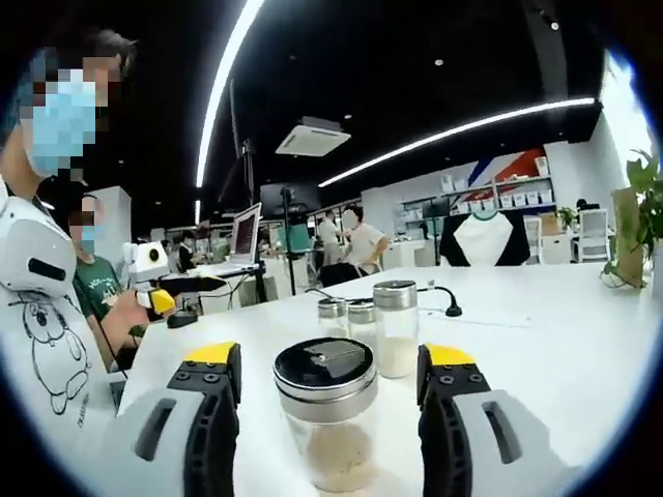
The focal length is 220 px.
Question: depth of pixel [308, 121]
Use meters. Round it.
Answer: 2.70 meters

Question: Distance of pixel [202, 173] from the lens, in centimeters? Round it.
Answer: 360 centimeters

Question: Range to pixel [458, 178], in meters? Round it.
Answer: 4.51 meters

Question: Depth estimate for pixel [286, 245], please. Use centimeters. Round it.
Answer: 208 centimeters

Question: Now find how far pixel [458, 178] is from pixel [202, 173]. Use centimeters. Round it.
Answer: 573 centimeters

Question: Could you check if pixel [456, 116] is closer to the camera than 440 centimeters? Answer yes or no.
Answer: yes

